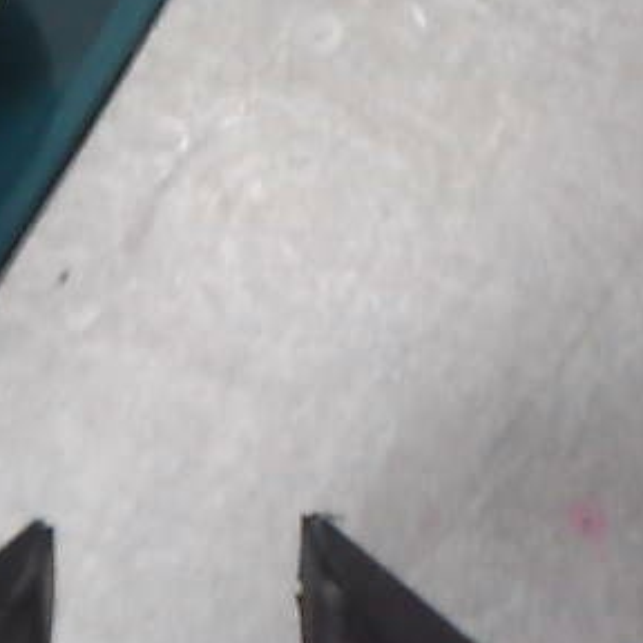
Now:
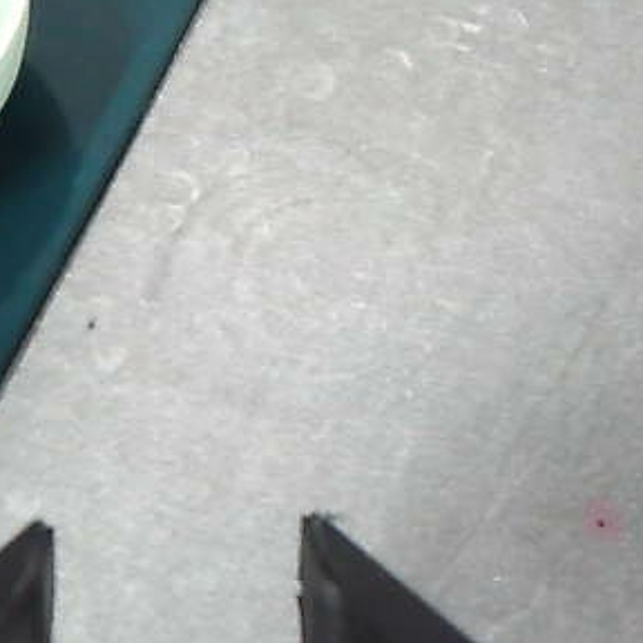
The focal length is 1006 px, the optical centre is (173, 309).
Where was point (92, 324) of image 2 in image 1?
[65, 277]
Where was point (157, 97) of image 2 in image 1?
[150, 34]
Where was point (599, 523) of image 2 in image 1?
[584, 524]
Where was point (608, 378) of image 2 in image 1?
[605, 373]
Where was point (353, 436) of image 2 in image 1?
[335, 416]
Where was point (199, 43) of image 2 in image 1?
out of view
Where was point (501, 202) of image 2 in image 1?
[508, 177]
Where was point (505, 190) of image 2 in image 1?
[514, 165]
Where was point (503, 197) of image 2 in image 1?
[511, 172]
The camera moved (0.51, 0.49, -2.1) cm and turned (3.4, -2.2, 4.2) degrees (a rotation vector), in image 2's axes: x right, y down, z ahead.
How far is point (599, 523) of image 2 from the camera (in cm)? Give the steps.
Match in image 1: (584, 524)
Lens distortion: small
With the camera's turn undone = (584, 524) rotated by (-3.4, 2.2, -4.2) degrees = (653, 558)
Parallax in x = 653 - 599 = 54 px
Pixels from centre = 653 - 173 = 480 px
Depth = (focal length * move right - pixels from centre * move ahead) / parallax = (1006 * 0.51 - 480 * (-2.1)) / 54 = (513.06 - (-1008)) / 54 = 1521.06 / 54 = 28.2 cm
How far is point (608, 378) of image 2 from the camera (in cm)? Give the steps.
Match in image 1: (605, 373)
Lens distortion: small
With the camera's turn undone = (605, 373) rotated by (-3.4, 2.2, -4.2) degrees = (660, 401)
Parallax in x = 660 - 608 = 52 px
Pixels from centre = 660 - 173 = 487 px
Depth = (focal length * move right - pixels from centre * move ahead) / parallax = (1006 * 0.51 - 487 * (-2.1)) / 52 = (513.06 - (-1022.7)) / 52 = 1535.76 / 52 = 29.5 cm
